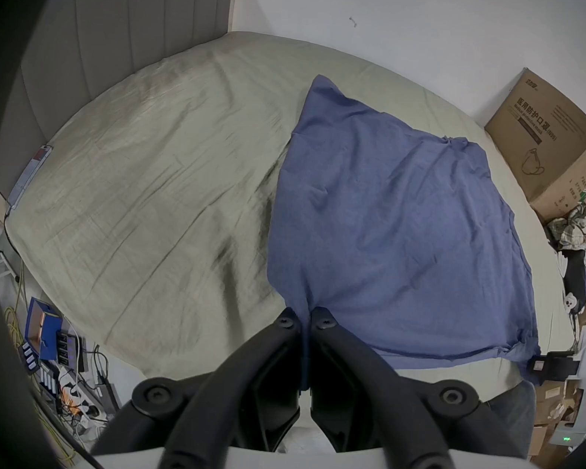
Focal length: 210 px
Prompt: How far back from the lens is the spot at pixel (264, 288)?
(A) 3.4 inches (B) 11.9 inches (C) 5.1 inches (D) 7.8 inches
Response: (D)

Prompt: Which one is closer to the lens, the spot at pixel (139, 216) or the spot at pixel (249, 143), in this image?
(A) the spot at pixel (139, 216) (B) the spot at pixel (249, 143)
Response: (A)

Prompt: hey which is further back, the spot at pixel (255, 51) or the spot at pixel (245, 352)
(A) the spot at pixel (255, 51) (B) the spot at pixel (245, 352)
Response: (A)

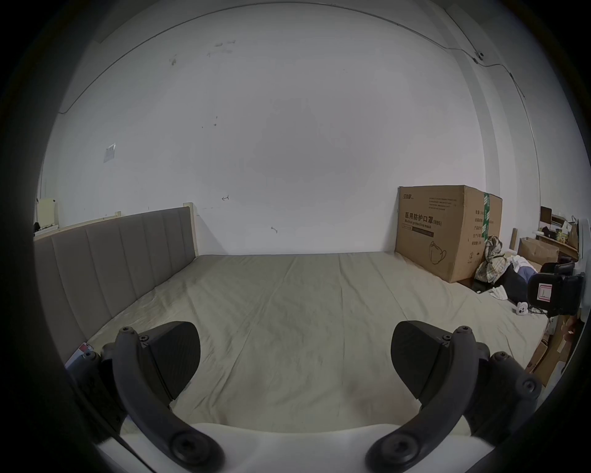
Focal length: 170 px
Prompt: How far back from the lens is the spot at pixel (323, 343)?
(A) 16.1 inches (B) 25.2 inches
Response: (A)

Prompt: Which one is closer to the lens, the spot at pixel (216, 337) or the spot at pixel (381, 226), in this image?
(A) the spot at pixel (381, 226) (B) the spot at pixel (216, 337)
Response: (B)

